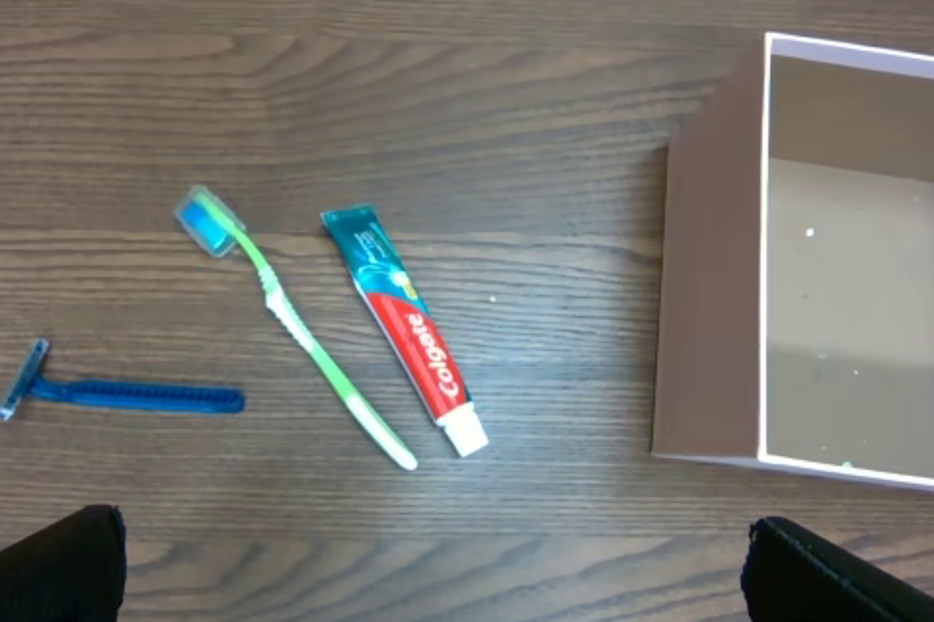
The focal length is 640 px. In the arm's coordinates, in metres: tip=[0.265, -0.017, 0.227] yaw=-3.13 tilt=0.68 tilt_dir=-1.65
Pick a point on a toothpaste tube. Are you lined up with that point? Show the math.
Toothpaste tube: at (406, 351)
Going straight down, the gripper lands at: (400, 481)
Error right in the image ≈ 0.001 m
Error up in the image ≈ 0.064 m
Image right, in the arm's axes = (cos(yaw), sin(yaw)) = (cos(-3.13), sin(-3.13)) = (-1.000, -0.012)
Image up, in the arm's axes = (-sin(yaw), cos(yaw)) = (0.012, -1.000)
Move = error right · image right + error up · image up = 0.001 · (-1.000, -0.012) + 0.064 · (0.012, -1.000) = (0.000, -0.064) m
Goal = tip + move = (0.265, -0.017) + (0.000, -0.064) = (0.265, -0.081) m
Distance to move = √(0.000² + (-0.064)²) = 0.064 m
Lined up (within 0.02 m)? 0.064 ≥ 0.02, so no
